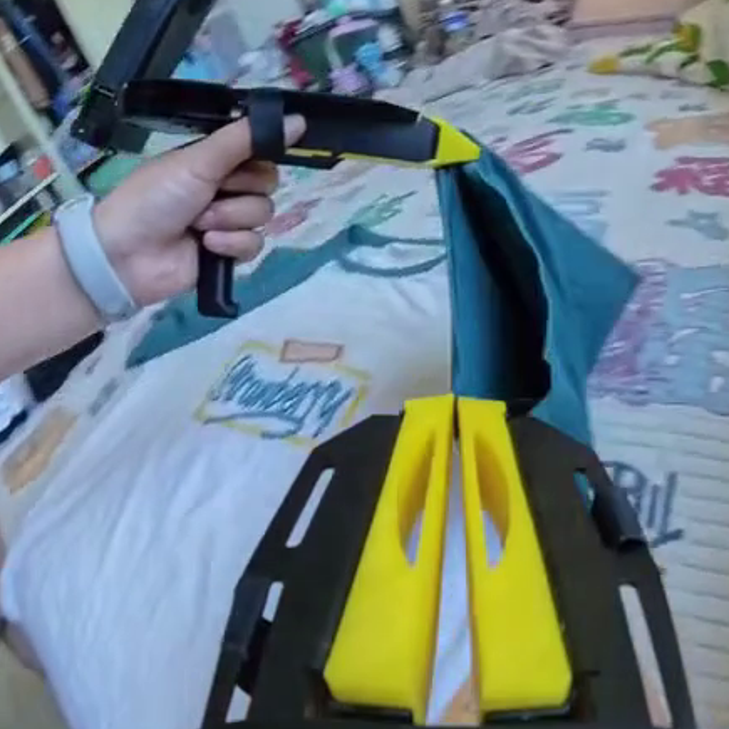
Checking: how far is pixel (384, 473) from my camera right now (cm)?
9.3 cm
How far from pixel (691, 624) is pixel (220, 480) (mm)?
322 mm
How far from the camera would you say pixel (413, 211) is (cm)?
57.0 cm
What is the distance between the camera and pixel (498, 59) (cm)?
113.2 cm
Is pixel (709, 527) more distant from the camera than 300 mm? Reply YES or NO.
NO
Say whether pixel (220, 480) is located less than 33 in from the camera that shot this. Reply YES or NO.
YES
